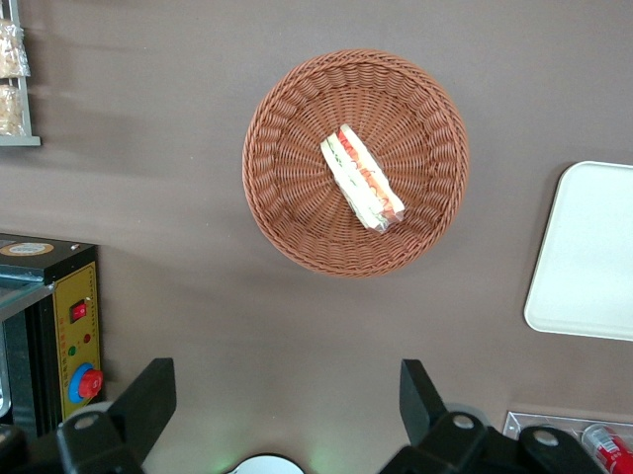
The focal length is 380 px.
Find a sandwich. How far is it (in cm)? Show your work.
Location: (362, 179)
Edges: (342, 191), (380, 168)
Size in the image = √((380 - 342)² + (191 - 168)²) = 44 px
Actual size ≈ 5.3 cm
Distance = focal length × actual size / size in the image = 380 × 5.3 / 44 = 45.8 cm
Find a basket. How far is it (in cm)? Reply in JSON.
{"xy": [288, 197], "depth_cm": 55.2}
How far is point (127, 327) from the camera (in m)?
0.633
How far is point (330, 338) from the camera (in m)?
0.626
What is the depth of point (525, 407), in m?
0.649
